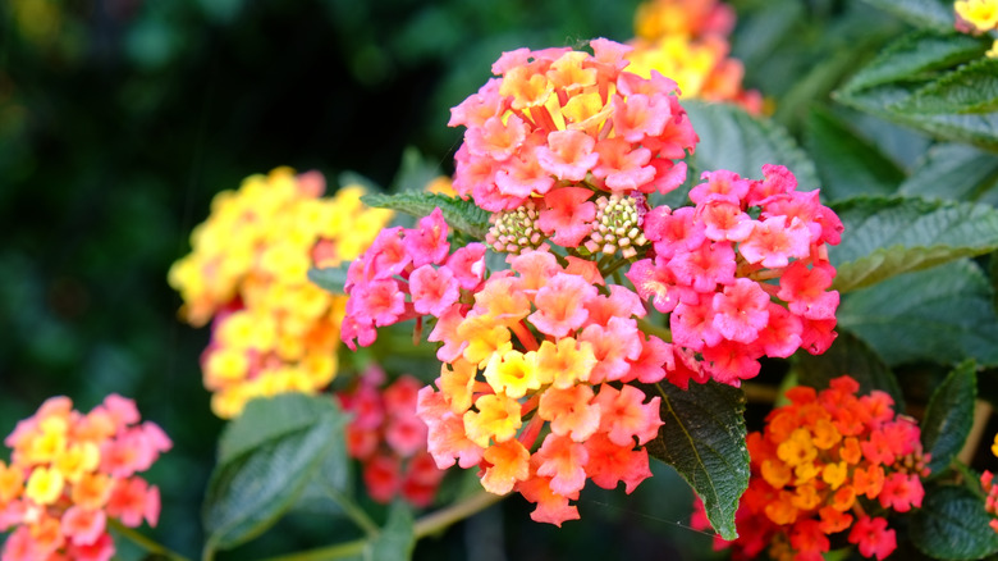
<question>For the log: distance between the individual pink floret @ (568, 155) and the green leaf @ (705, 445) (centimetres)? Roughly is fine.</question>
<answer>~4 cm</answer>
